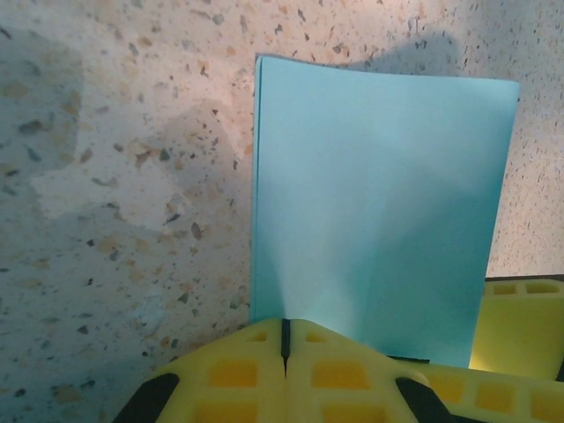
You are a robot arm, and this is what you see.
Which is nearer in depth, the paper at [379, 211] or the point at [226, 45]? point at [226, 45]
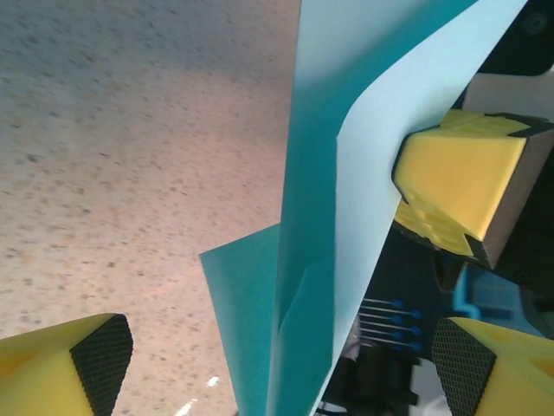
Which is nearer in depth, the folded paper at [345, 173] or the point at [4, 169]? folded paper at [345, 173]
